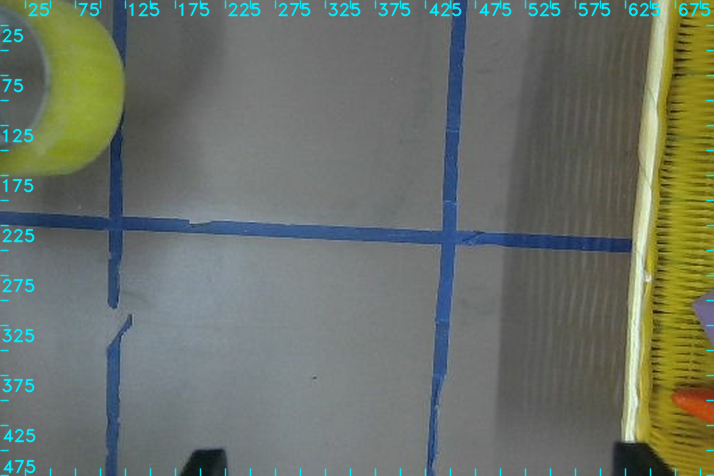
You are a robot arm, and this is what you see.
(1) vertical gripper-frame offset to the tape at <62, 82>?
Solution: up 12.2cm
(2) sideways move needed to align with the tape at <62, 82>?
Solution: left 18.9cm
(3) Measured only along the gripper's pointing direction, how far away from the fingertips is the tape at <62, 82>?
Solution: 21.0cm
